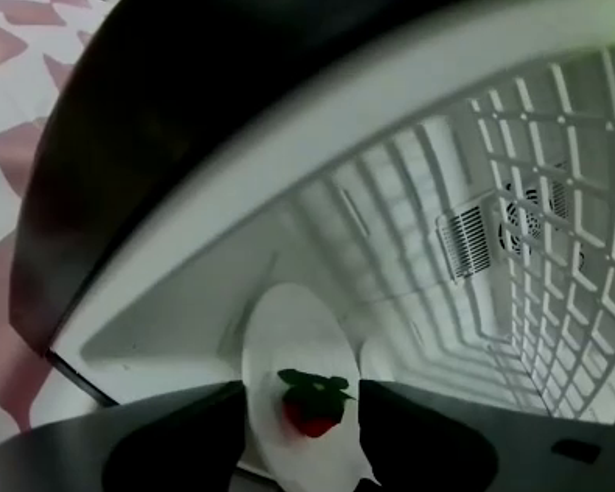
Range to the spot at pixel <287, 224>? Round it.
roughly 0.24 meters
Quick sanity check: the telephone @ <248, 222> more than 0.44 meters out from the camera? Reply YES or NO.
no telephone in this image
i need the depth for the white fridge @ <432, 265>
Round it.
roughly 0.25 meters
